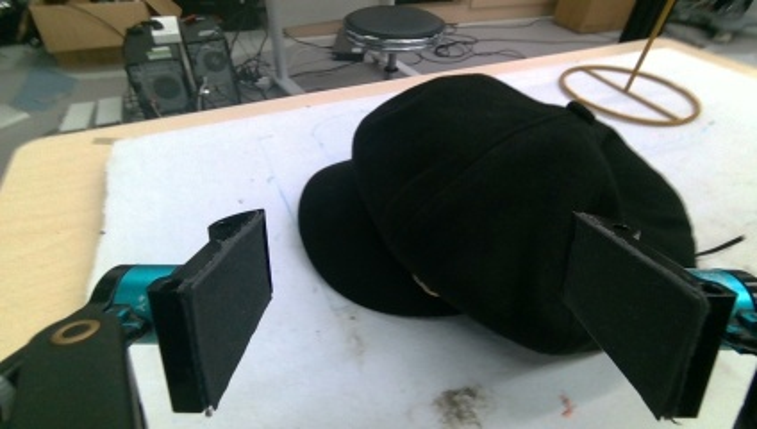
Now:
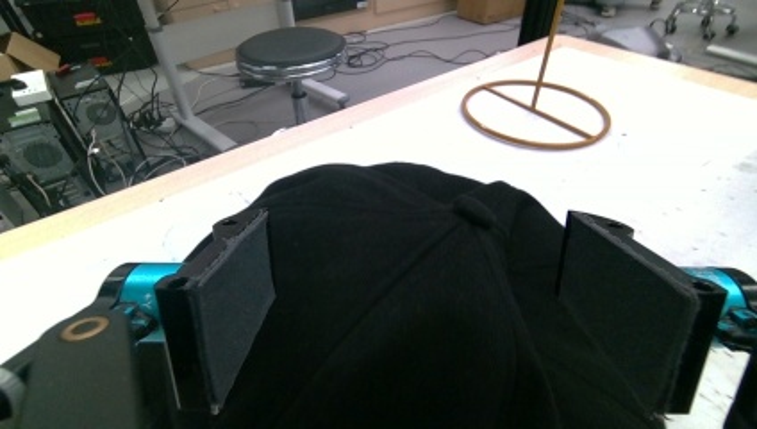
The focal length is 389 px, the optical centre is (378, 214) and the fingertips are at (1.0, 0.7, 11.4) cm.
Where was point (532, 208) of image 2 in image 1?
[617, 142]
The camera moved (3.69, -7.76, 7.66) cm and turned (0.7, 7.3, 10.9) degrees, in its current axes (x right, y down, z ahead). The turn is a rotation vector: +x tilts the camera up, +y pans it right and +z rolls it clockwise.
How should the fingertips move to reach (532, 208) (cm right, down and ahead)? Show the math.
In image 1: (617, 142)
Lens distortion: small
Corrected for the turn = (617, 142) rotated by (-0.7, -7.3, -10.9) degrees = (537, 115)
Parallax in y = 115 − 208 = -93 px
Pixels from centre = 115 − 214 = -99 px
Depth = (focal length × move down − pixels from centre × move ahead) / parallax = (389 × (-7.76) − (-99) × 7.66) / (-93) = (-3018.64 − (-758.34)) / (-93) = -2260.3 / (-93) = 24.3 cm
Right of the camera = (x − centre x) × depth / focal length = (532 − 378) × 24.3 / 389 = 9.6 cm
Down from the camera = (y − centre y) × depth / focal length = (208 − 214) × 24.3 / 389 = -0.4 cm
Offset = (right, down, depth) − fingertips = (9.6, -0.4, 24.3) − (1.0, 0.7, 11.4) = (8.6, -1.1, 12.9) cm
Would the fingertips close on that exact spot? no
